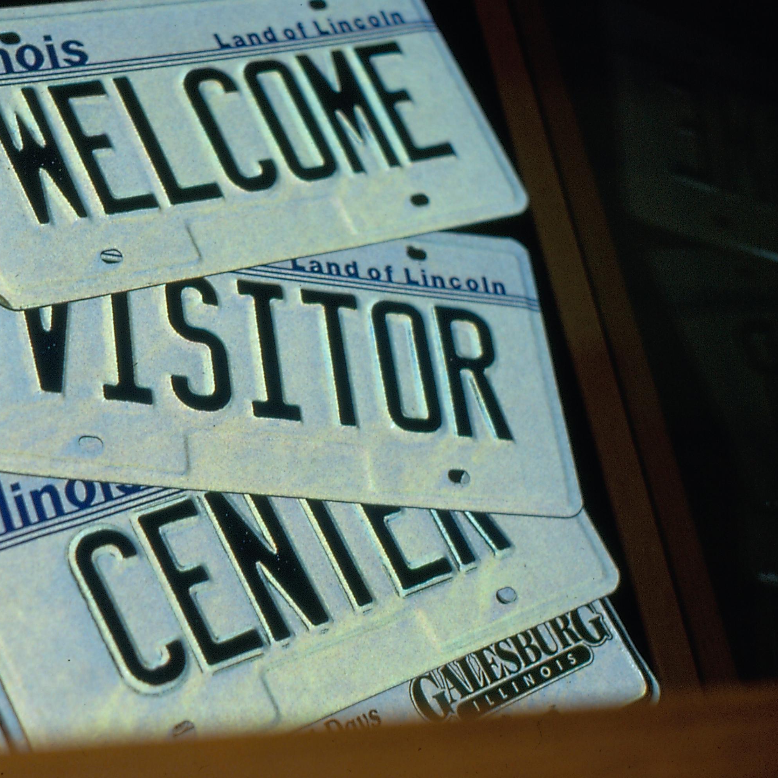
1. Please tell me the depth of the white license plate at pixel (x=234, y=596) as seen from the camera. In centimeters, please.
60.0 centimetres
